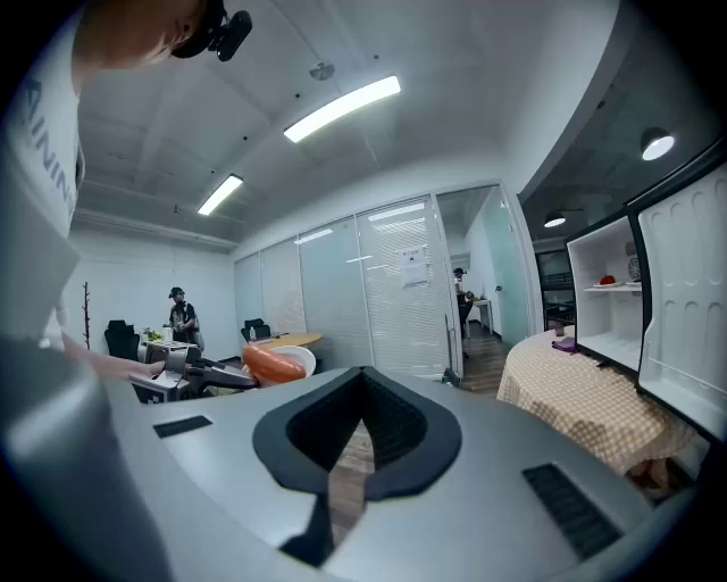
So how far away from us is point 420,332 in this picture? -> Around 1.80 m
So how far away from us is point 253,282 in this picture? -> Around 2.84 m
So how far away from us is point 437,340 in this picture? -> Around 1.73 m
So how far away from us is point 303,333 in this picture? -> Around 2.23 m
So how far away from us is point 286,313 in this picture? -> Around 2.50 m
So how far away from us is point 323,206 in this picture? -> Around 2.30 m
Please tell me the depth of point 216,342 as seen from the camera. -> Around 2.61 m
